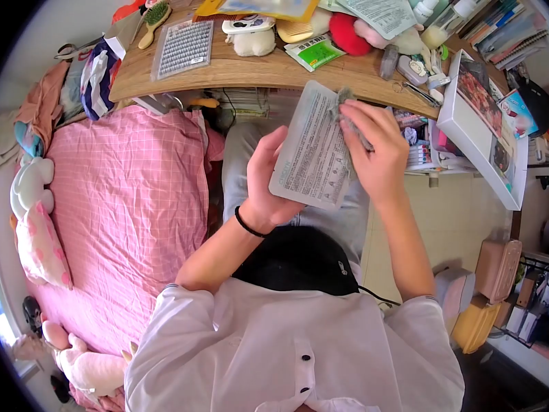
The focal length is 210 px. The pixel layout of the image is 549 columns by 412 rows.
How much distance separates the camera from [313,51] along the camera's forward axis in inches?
10.10

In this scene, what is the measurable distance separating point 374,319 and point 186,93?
731 mm

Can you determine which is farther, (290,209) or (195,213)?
(195,213)

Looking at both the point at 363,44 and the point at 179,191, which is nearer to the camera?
the point at 363,44

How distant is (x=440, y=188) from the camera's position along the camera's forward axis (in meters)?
1.096

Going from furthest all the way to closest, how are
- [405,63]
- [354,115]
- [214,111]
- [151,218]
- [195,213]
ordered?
[214,111]
[195,213]
[151,218]
[405,63]
[354,115]

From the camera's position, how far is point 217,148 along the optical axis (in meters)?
0.611

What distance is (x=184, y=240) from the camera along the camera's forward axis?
22.02 inches

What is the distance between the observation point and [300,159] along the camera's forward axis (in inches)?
9.54

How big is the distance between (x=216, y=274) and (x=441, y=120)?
1.467ft

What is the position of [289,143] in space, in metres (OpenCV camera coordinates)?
(0.017, -0.072, 0.236)

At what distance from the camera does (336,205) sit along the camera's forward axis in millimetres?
275

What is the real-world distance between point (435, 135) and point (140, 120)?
76.7cm

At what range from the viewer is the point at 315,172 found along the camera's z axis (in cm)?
25.6

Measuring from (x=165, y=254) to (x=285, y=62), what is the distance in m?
0.523

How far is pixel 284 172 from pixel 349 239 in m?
0.275

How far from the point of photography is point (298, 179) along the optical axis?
0.251m

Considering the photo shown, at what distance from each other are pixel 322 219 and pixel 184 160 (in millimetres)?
375

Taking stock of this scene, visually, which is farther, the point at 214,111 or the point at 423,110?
the point at 214,111

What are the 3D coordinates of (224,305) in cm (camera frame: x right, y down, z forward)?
(-9.4, 17.8, 34.7)

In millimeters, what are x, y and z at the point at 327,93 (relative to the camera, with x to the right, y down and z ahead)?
(63, -142, 234)

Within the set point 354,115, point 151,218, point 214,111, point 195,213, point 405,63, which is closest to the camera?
point 354,115

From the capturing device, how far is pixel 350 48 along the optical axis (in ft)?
0.793
